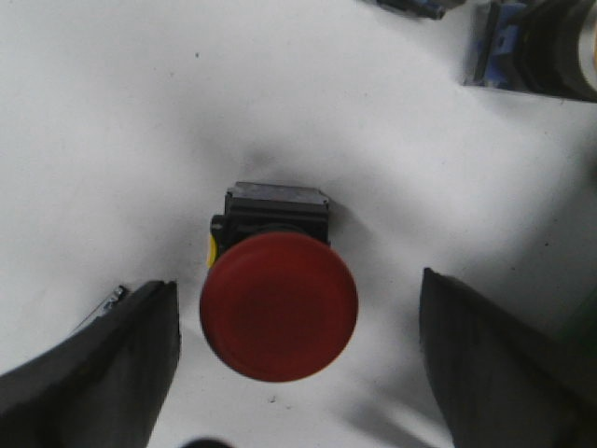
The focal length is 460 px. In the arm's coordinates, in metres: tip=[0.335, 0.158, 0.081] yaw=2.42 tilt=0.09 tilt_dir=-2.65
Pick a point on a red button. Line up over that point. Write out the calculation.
Red button: pixel (278, 308)
Spot straight below the gripper: (297, 336)
Offset right in the image ~ -0.005 m
Offset up in the image ~ 0.010 m
Image right, in the arm's axes = (cos(yaw), sin(yaw)) = (cos(2.42), sin(2.42)) = (-0.751, 0.661)
Image up, in the arm's axes = (-sin(yaw), cos(yaw)) = (-0.661, -0.751)
Move = offset right * image right + offset up * image up = -0.005 * (-0.751, 0.661) + 0.010 * (-0.661, -0.751) = (-0.003, -0.011) m
New position = tip + move = (0.335, 0.158) + (-0.003, -0.011) = (0.332, 0.147) m
Distance to move = sqrt((-0.003)**2 + (-0.011)**2) = 0.011 m
Lined up already (within 0.02 m)? 0.011 < 0.02, so yes
